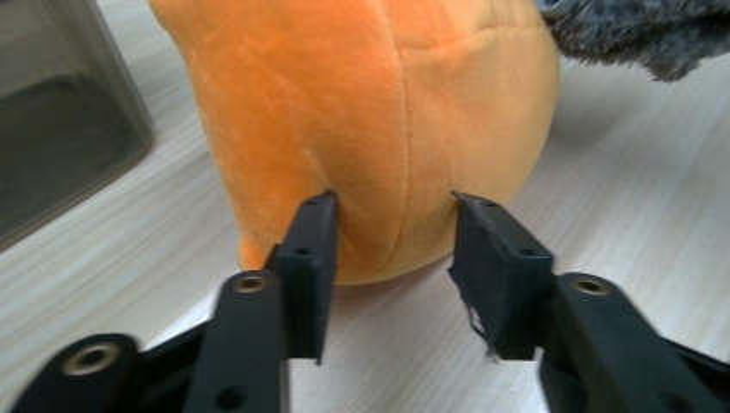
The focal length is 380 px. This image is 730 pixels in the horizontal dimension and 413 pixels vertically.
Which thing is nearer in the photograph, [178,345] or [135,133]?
[178,345]

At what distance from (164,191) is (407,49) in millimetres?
144

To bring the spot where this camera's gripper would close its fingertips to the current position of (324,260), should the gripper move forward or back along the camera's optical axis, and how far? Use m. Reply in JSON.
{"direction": "back", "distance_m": 0.036}

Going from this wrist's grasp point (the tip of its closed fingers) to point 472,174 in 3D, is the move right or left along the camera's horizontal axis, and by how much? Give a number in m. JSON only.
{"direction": "right", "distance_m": 0.023}

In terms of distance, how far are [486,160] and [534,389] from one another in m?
0.08

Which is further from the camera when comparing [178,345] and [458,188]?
[458,188]

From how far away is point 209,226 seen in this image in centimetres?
17.4

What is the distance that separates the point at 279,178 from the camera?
4.09 inches

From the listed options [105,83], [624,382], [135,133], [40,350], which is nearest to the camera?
[624,382]

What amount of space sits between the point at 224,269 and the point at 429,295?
8.8 centimetres

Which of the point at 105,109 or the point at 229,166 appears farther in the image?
the point at 105,109

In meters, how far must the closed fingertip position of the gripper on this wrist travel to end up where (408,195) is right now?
0.01

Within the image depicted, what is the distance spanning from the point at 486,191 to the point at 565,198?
76 millimetres

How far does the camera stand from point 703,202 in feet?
0.57

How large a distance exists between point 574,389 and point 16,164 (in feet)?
0.70

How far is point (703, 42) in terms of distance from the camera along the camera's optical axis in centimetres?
13.4

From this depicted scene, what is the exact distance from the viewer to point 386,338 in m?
0.14

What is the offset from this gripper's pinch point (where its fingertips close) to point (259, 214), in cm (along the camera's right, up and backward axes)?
(-4.2, 0.5, -0.2)

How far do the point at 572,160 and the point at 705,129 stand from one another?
8.2cm

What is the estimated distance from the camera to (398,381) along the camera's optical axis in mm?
132

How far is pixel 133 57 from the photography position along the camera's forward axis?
0.26m

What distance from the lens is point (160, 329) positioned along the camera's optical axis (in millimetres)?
145

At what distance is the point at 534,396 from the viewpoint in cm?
12.8

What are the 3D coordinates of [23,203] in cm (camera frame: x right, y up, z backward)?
(-15.1, 0.1, -16.4)

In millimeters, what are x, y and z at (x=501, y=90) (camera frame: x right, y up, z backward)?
(46, 39, -125)

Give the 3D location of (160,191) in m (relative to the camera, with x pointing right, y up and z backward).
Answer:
(-0.103, 0.008, -0.187)

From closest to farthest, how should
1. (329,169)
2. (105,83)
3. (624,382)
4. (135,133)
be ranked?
(624,382), (329,169), (105,83), (135,133)
